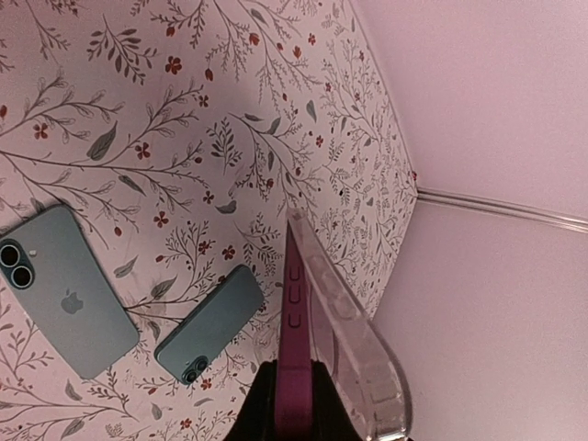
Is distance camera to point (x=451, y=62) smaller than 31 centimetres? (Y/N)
N.
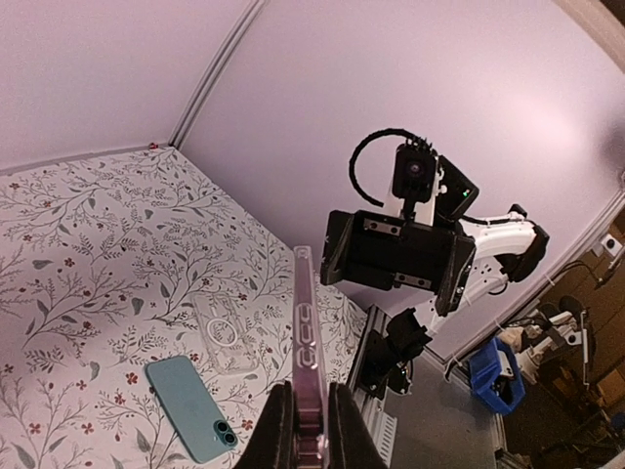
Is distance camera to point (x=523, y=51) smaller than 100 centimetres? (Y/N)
Y.
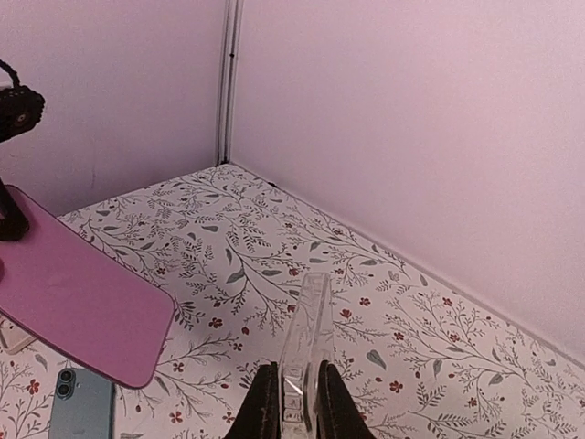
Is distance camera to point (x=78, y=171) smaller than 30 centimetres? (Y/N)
N.
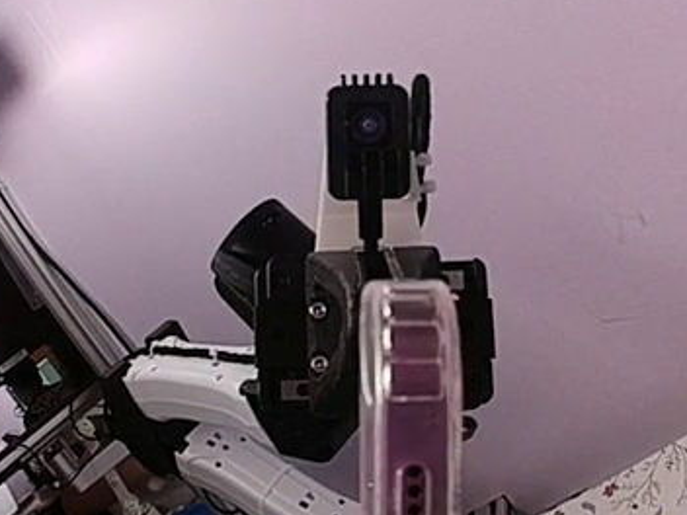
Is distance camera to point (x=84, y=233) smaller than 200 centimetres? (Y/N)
Y.
